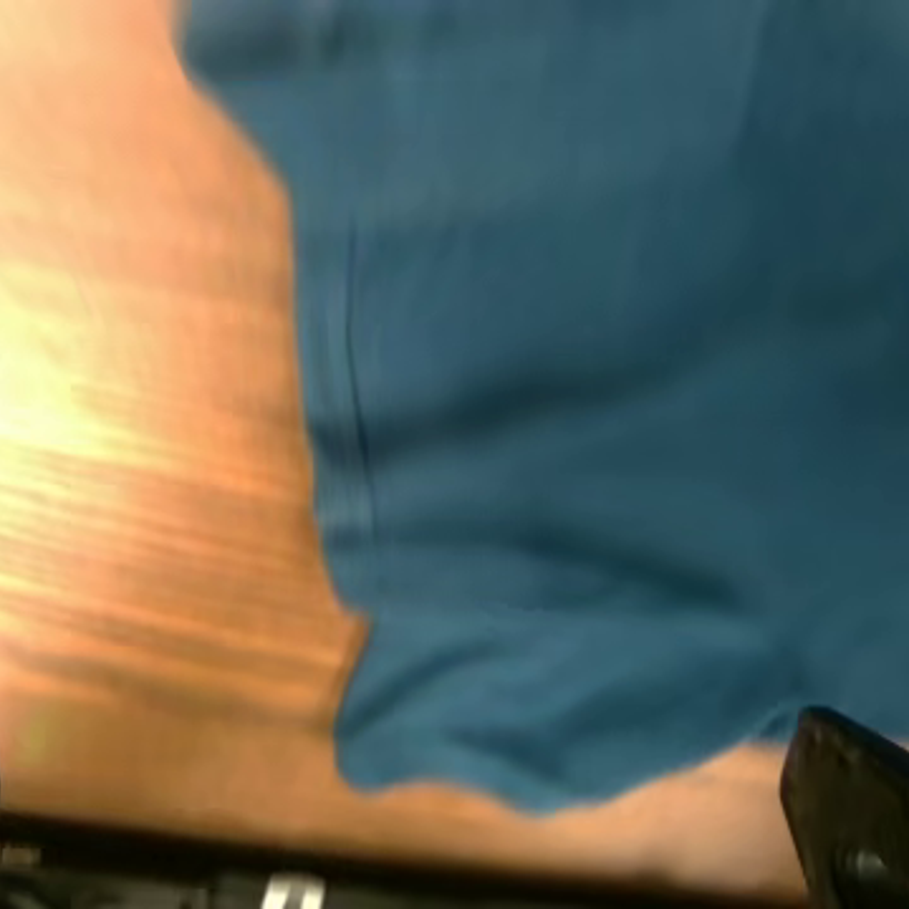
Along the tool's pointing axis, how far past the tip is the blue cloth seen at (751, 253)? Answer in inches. 6.8 inches in the pointing direction.
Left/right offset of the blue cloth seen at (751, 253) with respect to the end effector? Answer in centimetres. About 10.5 centimetres to the right.
